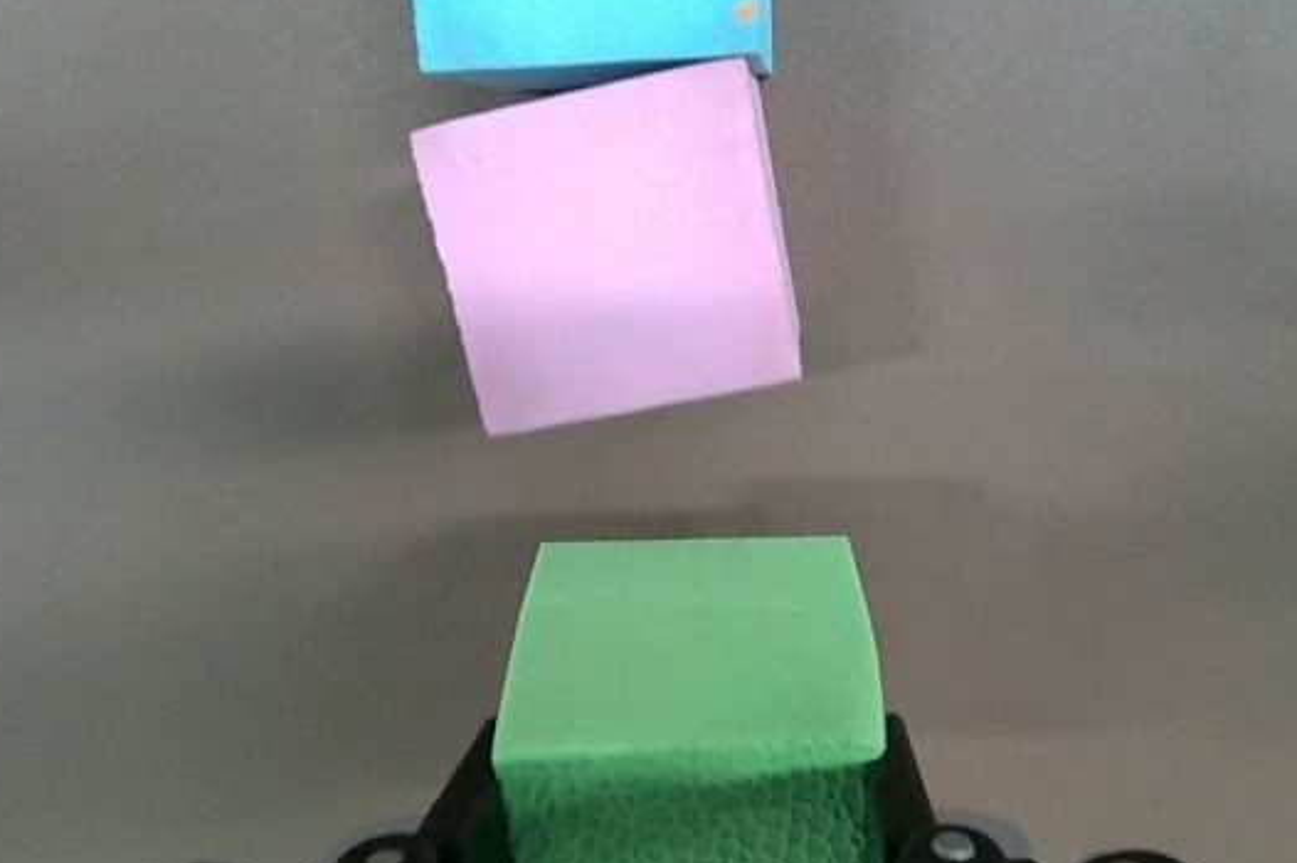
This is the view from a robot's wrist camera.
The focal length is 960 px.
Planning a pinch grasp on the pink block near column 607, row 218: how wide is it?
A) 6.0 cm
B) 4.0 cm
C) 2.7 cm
A) 6.0 cm
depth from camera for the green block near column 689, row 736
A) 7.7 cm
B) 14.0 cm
B) 14.0 cm
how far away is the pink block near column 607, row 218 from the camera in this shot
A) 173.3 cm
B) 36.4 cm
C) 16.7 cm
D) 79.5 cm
C) 16.7 cm
